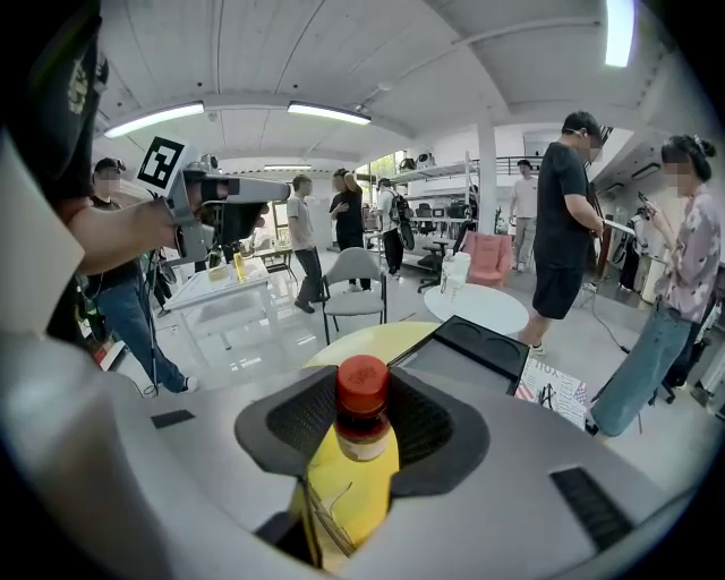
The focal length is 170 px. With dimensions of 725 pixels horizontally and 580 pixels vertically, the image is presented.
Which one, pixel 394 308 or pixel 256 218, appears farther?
pixel 394 308

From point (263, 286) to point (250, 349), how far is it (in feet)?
3.466

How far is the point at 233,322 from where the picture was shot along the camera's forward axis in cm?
86.0

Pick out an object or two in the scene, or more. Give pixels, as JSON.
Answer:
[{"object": "red cap", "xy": [363, 386]}, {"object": "small bottle", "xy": [363, 435]}]

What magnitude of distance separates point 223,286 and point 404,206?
2452 mm

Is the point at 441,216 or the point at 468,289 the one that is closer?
the point at 468,289

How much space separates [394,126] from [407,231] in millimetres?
2217

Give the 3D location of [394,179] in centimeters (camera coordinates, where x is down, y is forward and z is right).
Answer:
(-217.7, 319.7, 63.6)

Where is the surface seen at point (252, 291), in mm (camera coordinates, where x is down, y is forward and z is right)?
(35, 852, -615)

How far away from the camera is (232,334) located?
5.512 ft

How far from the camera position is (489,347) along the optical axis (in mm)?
304

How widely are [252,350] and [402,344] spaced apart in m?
1.662

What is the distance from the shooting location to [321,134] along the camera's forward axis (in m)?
2.865

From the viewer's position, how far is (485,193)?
219.1 cm

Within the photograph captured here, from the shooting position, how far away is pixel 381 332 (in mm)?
504

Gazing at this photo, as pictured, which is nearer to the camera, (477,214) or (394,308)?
(394,308)

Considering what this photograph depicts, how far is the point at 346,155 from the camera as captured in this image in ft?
13.310

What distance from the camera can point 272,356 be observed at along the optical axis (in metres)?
1.439
